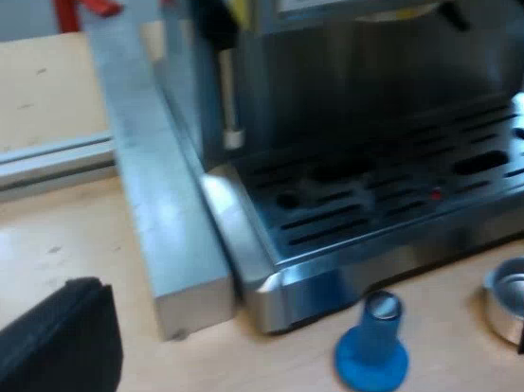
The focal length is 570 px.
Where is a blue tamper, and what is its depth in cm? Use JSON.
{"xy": [371, 355], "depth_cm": 36.8}
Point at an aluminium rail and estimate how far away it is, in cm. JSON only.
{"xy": [152, 188], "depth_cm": 44.4}
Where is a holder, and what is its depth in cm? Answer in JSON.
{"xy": [514, 288], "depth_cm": 42.9}
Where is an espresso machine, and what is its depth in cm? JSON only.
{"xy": [379, 84], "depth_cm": 47.9}
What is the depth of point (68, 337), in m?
0.09
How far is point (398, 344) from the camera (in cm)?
39.6
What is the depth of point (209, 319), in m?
0.41
